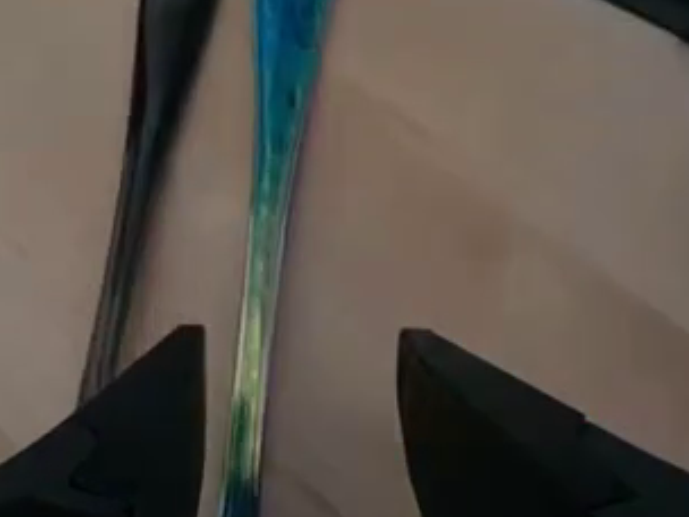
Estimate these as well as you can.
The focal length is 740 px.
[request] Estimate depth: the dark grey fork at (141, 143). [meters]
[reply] 0.147 m
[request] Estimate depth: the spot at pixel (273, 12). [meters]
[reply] 0.158 m
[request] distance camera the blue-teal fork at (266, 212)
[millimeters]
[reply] 140 mm
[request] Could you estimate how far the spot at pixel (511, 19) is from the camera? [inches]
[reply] 6.4 in
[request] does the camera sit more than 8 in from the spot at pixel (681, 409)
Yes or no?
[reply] no
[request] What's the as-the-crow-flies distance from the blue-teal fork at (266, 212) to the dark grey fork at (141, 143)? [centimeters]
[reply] 3.1 cm
